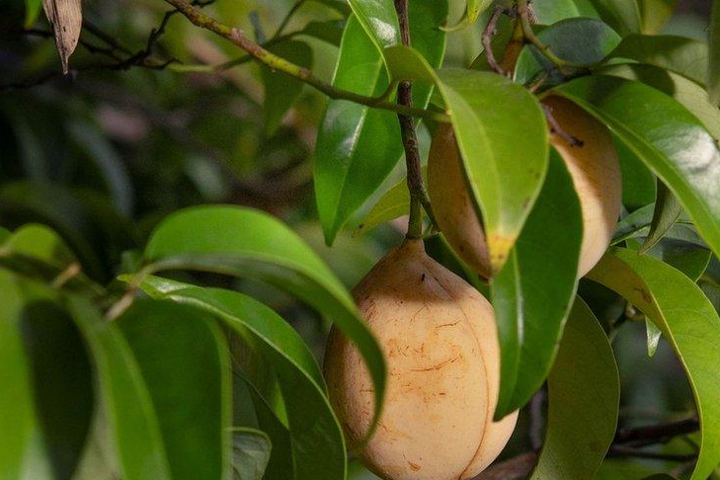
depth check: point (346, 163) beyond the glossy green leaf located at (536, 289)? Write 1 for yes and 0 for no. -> 1
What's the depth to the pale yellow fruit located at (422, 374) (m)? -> ~0.441 m
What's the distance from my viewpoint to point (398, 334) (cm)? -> ~44.5 cm
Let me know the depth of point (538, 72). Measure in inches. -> ~17.6 in
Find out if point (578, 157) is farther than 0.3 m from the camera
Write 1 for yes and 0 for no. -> 1
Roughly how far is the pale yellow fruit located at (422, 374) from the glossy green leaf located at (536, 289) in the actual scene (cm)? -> ~6.0 cm
